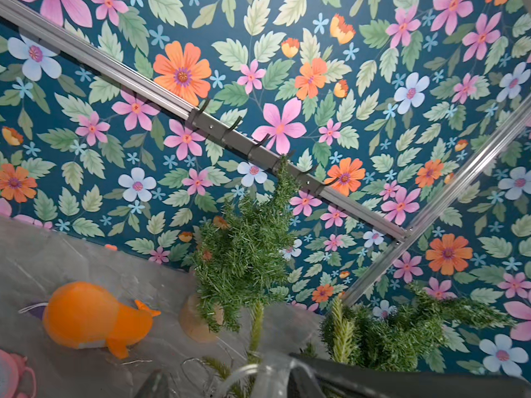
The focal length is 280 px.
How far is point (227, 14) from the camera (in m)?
0.54
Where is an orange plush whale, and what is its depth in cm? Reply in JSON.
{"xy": [86, 320], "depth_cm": 46.3}
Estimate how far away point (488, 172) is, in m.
0.80
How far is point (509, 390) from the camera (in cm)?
10.0
